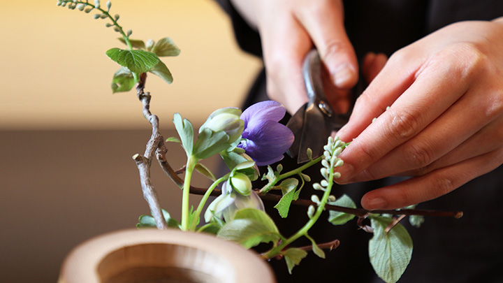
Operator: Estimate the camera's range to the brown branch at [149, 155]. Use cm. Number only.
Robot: 43.6
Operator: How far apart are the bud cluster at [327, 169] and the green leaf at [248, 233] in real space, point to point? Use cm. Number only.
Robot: 6.6
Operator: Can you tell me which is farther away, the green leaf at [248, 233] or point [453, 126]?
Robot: point [453, 126]
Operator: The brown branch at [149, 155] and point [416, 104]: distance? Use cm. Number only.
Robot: 25.2
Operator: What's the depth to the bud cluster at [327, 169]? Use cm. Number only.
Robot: 42.8
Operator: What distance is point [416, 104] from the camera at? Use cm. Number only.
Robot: 58.1
